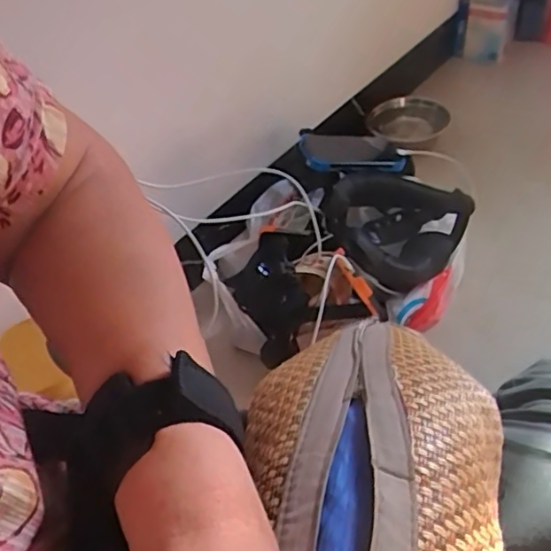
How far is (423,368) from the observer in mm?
300

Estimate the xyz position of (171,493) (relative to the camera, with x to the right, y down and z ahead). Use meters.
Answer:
(-0.031, 0.066, 0.175)

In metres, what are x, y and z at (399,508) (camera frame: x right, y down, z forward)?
(0.046, 0.088, 0.218)

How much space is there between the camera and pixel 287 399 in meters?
0.289

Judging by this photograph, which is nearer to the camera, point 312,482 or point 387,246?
point 312,482

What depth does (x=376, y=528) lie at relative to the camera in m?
0.207

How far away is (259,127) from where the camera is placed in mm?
888

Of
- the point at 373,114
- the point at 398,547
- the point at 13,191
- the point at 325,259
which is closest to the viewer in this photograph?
the point at 398,547

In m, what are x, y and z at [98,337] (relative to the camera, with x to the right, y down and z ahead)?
(-0.068, 0.024, 0.224)

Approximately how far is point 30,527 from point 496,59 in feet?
4.745

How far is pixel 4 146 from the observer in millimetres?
220

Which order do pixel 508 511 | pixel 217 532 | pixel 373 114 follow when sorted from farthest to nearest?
pixel 373 114 > pixel 508 511 > pixel 217 532

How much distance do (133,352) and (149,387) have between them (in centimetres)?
1.8

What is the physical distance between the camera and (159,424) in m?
0.195

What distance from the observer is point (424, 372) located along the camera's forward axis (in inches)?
11.60

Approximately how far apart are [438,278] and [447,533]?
1.937ft

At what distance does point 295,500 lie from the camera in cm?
23.5

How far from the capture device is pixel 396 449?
23.8cm

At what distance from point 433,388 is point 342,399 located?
4.6 centimetres

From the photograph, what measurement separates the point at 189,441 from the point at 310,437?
8.1cm

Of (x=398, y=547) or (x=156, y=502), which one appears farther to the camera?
(x=398, y=547)

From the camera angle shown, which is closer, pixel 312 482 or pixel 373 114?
pixel 312 482

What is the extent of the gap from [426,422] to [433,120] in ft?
3.290
